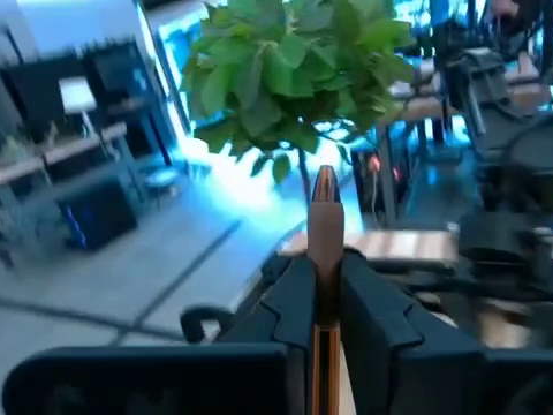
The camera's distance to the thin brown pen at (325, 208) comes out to 0.1 m.
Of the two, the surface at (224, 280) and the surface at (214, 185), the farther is the surface at (214, 185).
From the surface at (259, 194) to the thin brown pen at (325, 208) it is 3.4 m.
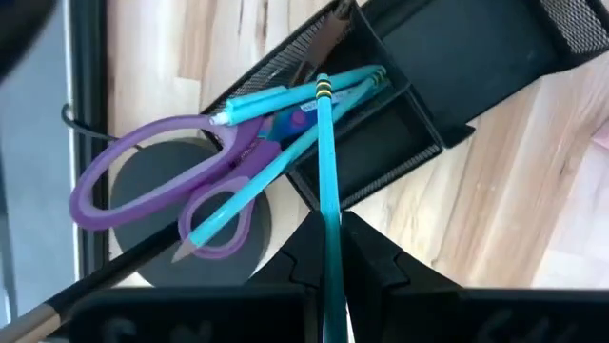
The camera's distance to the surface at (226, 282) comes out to 0.3 m.
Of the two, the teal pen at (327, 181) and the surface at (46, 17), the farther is the surface at (46, 17).
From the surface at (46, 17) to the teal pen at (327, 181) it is 0.3 m.
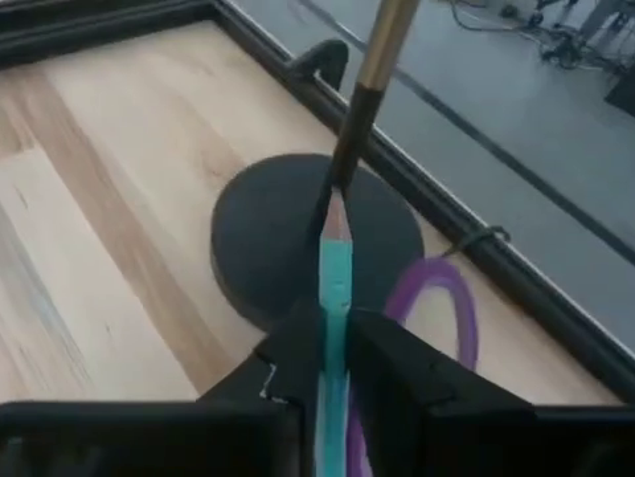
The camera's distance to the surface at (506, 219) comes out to 1.6 m.
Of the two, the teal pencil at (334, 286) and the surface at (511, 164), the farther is the surface at (511, 164).
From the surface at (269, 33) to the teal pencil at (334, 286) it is 0.4 m.
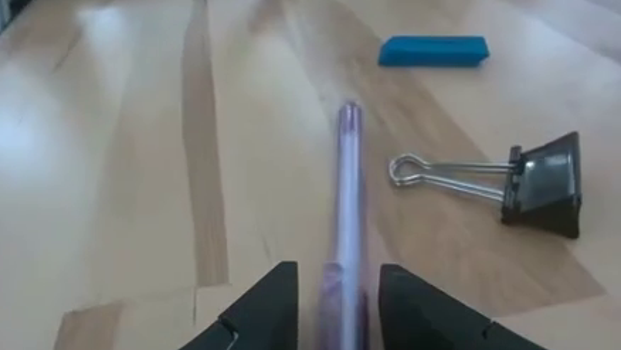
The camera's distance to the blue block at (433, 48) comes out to 0.2 m.
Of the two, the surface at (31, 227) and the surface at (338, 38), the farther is the surface at (338, 38).
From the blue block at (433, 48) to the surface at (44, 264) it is 0.2 m.
